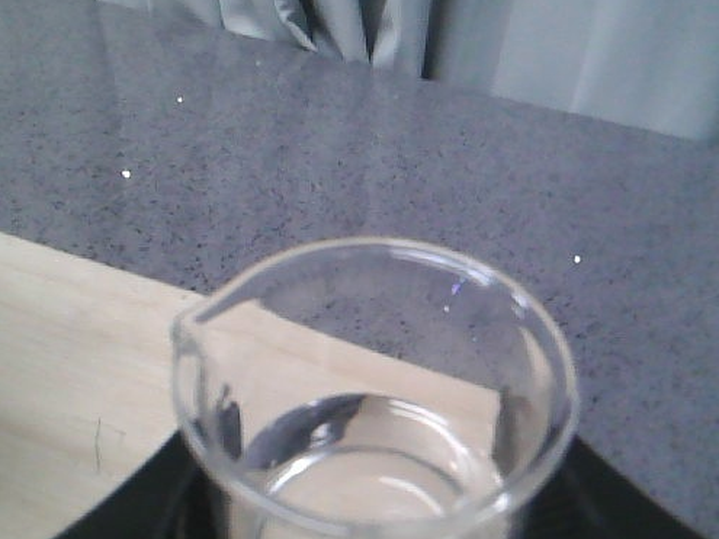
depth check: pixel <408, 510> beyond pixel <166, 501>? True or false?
true
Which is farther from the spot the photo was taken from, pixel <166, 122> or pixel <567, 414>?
pixel <166, 122>
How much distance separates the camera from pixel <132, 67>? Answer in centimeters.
49.2
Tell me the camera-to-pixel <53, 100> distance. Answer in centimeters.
43.8
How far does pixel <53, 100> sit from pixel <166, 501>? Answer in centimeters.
41.1
